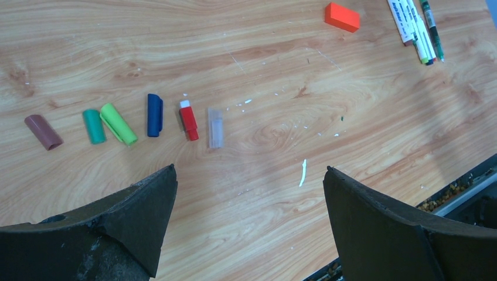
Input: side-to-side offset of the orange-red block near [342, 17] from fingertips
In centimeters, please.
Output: right: 12.4 cm
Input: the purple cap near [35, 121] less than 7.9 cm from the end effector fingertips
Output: no
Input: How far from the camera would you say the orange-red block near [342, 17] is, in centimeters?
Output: 34.7 cm
